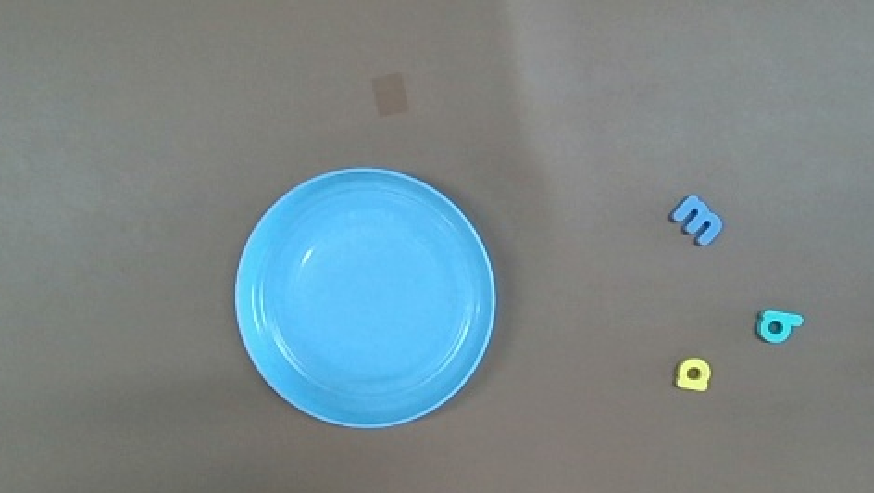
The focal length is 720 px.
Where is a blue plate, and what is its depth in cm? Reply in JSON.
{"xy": [365, 282], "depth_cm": 56.3}
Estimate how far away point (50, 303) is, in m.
0.575
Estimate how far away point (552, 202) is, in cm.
55.8
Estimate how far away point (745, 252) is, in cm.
55.9
